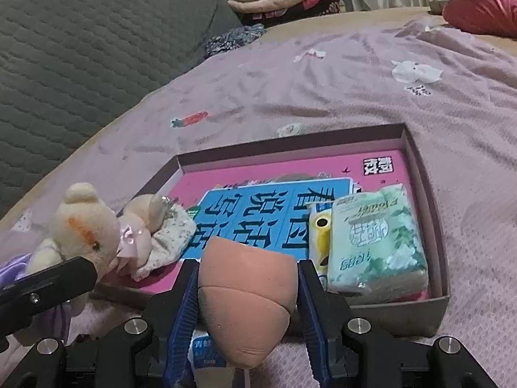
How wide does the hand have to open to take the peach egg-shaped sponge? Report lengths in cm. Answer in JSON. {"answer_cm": 3.3}
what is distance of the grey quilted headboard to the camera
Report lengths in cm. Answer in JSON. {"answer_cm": 54.1}
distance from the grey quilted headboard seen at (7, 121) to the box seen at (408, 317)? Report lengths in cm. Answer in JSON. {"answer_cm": 80.9}
